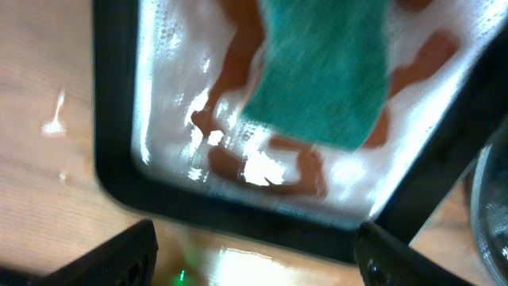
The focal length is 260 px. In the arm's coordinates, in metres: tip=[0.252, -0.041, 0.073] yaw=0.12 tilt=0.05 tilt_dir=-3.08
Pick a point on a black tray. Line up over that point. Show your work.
Black tray: at (473, 117)
Going straight down, the gripper lands at: (261, 144)
Offset right in the image ≈ 0.110 m
Offset up in the image ≈ 0.028 m
Image right, in the arm's axes = (cos(yaw), sin(yaw)) = (cos(0.12), sin(0.12)) = (0.993, 0.120)
Image up, in the arm's axes = (-sin(yaw), cos(yaw)) = (-0.120, 0.993)
Move = offset right × image right + offset up × image up = 0.110 × (0.993, 0.120) + 0.028 × (-0.120, 0.993) = (0.106, 0.041) m
New position = tip + move = (0.252, -0.041) + (0.106, 0.041) = (0.358, 0.000) m
Length of the move = √(0.106² + 0.041²) = 0.114 m
Lined up before the move (within 0.02 m)? 0.114 ≥ 0.02, so no
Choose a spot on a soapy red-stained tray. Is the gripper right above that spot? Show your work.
Soapy red-stained tray: at (194, 166)
Going straight down, the gripper lands at: (261, 144)
Offset right in the image ≈ -0.043 m
Offset up in the image ≈ -0.018 m
Image right, in the arm's axes = (cos(yaw), sin(yaw)) = (cos(0.12), sin(0.12)) = (0.993, 0.120)
Image up, in the arm's axes = (-sin(yaw), cos(yaw)) = (-0.120, 0.993)
Move = offset right × image right + offset up × image up = -0.043 × (0.993, 0.120) + (-0.018) × (-0.120, 0.993) = (-0.041, -0.023) m
New position = tip + move = (0.252, -0.041) + (-0.041, -0.023) = (0.211, -0.064) m
Length of the move = √((-0.041)² + (-0.023)²) = 0.047 m
Lined up (within 0.02 m)? 0.047 ≥ 0.02, so no
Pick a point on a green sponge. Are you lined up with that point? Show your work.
Green sponge: at (318, 99)
Going straight down, the gripper lands at: (261, 144)
Offset right in the image ≈ 0.029 m
Offset up in the image ≈ 0.037 m
Image right, in the arm's axes = (cos(yaw), sin(yaw)) = (cos(0.12), sin(0.12)) = (0.993, 0.120)
Image up, in the arm's axes = (-sin(yaw), cos(yaw)) = (-0.120, 0.993)
Move = offset right × image right + offset up × image up = 0.029 × (0.993, 0.120) + 0.037 × (-0.120, 0.993) = (0.024, 0.040) m
New position = tip + move = (0.252, -0.041) + (0.024, 0.040) = (0.276, -0.001) m
Length of the move = √(0.024² + 0.040²) = 0.047 m
Lined up (within 0.02 m)? 0.047 ≥ 0.02, so no
